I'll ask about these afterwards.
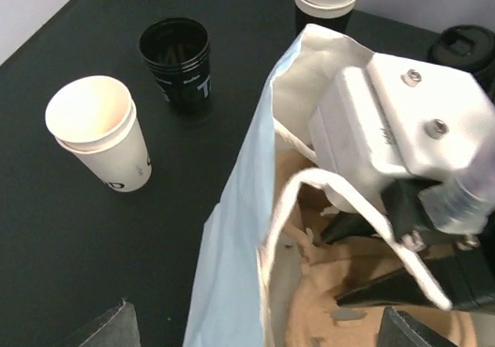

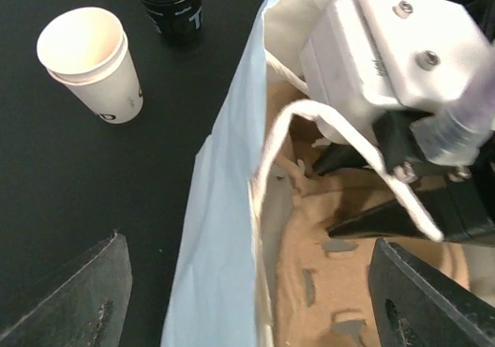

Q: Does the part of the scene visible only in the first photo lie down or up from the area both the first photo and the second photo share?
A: Up
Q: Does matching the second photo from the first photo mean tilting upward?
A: No
